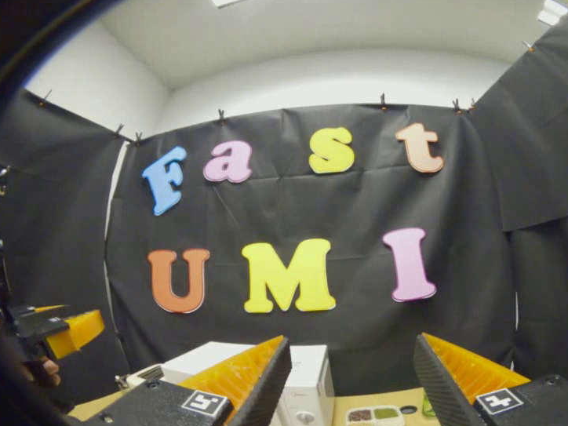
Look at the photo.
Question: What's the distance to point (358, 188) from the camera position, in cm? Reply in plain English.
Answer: The distance from the camera to point (358, 188) is 98.6 cm.

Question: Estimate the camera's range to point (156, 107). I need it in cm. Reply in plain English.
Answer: Point (156, 107) is at a depth of 187.0 cm.

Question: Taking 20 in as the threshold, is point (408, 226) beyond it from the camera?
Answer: yes

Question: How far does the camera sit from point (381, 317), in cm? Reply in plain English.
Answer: Seen from the camera, point (381, 317) lies at a depth of 79.5 cm.

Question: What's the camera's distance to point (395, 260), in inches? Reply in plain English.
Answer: Point (395, 260) lies at roughly 33.3 in from the camera.

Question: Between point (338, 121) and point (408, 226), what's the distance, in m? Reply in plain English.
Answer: In the real scene, point (338, 121) and point (408, 226) are separated by 0.639 m, point to point.

